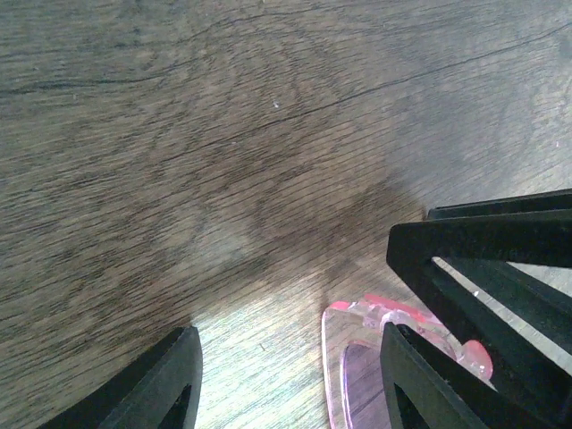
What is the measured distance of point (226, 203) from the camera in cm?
9.6

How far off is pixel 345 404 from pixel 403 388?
61 mm

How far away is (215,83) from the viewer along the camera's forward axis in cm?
9.0

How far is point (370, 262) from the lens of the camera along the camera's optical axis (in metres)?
0.126

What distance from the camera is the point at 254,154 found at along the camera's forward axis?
98 millimetres

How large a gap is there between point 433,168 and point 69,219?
12.1cm

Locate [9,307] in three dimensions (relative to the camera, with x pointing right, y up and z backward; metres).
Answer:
(-0.061, -0.020, -0.076)

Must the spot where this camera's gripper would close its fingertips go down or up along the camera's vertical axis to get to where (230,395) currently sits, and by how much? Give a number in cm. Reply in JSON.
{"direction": "down", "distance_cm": 2.0}

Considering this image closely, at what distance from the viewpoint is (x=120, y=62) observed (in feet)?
0.258

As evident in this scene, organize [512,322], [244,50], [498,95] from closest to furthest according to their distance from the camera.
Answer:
[244,50] → [498,95] → [512,322]

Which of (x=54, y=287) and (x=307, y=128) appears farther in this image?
(x=307, y=128)

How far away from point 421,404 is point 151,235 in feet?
0.235

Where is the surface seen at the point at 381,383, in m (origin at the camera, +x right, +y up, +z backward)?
(0.037, -0.067, -0.140)

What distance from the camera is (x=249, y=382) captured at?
0.358ft

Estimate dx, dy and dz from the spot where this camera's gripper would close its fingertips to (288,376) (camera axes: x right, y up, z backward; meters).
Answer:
(-0.001, -0.018, -0.021)

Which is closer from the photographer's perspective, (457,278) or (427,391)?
(427,391)

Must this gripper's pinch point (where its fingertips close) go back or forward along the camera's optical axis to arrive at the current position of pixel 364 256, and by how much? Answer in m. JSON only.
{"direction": "forward", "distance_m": 0.029}

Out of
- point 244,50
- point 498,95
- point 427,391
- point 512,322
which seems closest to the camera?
point 427,391

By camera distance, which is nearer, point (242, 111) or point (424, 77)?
point (242, 111)

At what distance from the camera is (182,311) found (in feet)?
0.312

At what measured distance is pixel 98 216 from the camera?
0.082 metres

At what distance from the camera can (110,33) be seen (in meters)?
0.077

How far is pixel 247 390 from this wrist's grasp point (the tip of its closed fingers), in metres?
0.028

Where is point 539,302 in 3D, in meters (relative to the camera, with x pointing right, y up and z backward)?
(0.082, -0.028, -0.114)

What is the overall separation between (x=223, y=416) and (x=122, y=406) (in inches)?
2.37

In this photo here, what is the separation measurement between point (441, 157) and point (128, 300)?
0.119 meters
